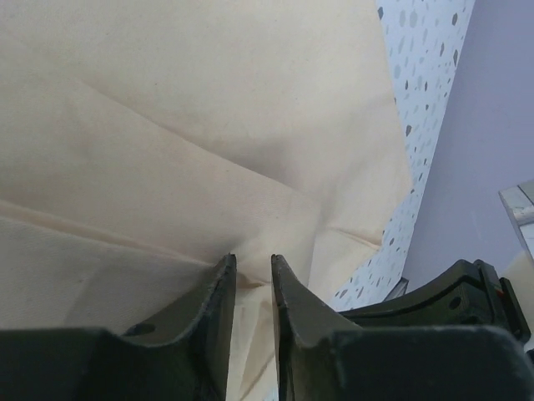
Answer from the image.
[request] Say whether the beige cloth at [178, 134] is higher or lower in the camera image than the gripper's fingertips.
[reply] Higher
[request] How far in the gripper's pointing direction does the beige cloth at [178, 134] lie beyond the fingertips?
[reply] 5.7 cm
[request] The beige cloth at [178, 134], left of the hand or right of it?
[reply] Left
